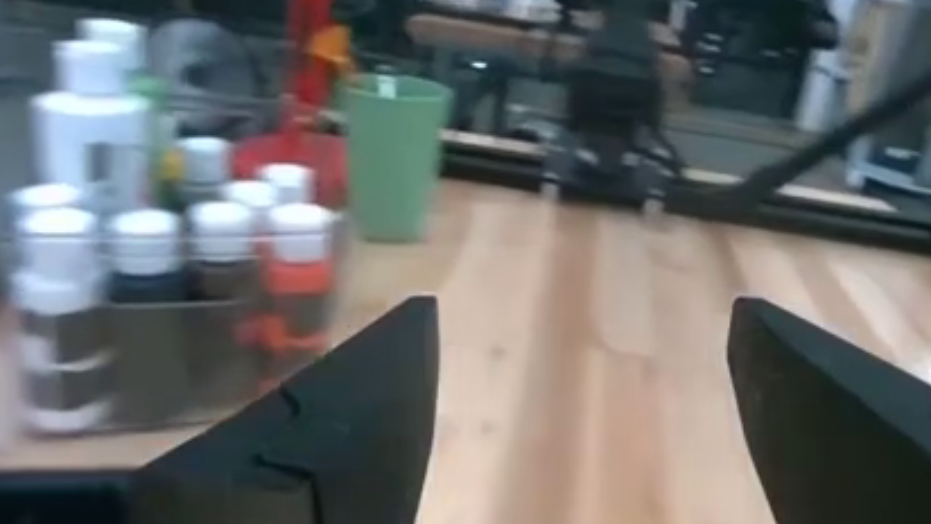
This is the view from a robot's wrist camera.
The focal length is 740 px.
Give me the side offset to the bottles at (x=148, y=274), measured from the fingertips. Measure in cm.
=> Left: 18.3 centimetres
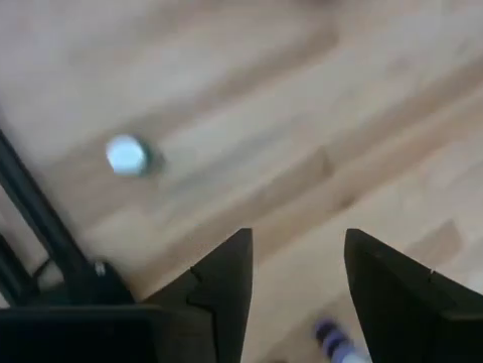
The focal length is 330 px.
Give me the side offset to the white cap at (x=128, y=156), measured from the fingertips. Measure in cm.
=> Left: 12.7 centimetres
